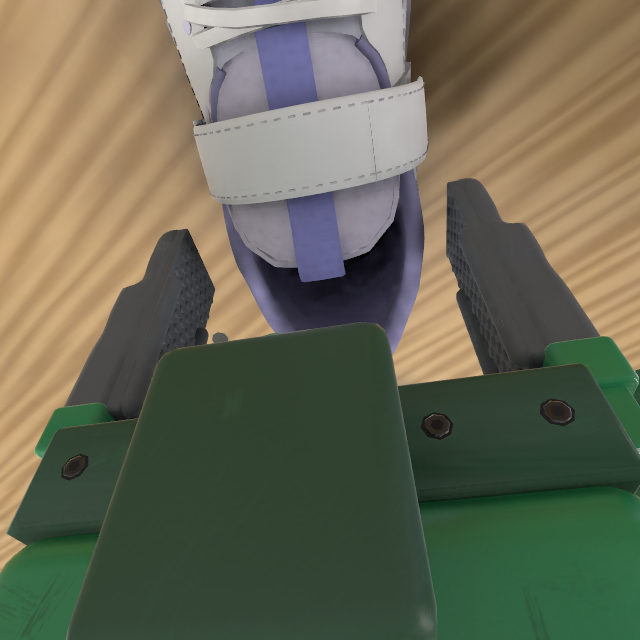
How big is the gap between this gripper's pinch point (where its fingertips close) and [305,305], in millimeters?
42

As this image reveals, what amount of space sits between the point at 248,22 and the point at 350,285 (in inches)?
4.90

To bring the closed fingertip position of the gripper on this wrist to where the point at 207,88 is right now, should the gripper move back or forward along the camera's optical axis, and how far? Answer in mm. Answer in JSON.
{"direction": "back", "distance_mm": 40}

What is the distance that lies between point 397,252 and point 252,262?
7.1cm

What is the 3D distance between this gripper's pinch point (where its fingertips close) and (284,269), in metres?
0.049

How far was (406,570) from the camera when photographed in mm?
35

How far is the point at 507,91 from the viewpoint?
18.5 centimetres

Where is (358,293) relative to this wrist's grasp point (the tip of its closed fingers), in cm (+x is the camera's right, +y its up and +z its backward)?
(1.8, -1.6, -4.8)

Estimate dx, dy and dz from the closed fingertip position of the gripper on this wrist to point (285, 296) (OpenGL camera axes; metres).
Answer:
(-0.015, -0.018, -0.028)

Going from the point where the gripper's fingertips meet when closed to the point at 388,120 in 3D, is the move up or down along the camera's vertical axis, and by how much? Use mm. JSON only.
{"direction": "up", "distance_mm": 21}

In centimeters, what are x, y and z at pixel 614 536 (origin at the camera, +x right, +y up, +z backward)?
(3.5, -2.6, -5.2)

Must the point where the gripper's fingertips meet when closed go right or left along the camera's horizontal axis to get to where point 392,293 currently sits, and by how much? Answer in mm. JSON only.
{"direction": "right", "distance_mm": 28}

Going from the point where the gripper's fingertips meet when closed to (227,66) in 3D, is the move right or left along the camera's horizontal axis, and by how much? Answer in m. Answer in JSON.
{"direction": "left", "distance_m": 0.024}

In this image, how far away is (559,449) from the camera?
62 millimetres

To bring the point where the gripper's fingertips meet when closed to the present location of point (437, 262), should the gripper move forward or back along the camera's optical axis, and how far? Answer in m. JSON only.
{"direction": "forward", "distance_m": 0.089}

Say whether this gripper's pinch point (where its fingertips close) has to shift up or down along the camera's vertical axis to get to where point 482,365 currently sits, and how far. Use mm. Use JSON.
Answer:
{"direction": "down", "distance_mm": 40}

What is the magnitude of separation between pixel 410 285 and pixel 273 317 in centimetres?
5.1

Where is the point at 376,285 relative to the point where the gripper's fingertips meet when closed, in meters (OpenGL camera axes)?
(0.025, -0.013, -0.041)

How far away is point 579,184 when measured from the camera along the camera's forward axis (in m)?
0.215

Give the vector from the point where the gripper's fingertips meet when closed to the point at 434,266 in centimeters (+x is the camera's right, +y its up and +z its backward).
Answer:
(6.4, 0.2, -9.1)
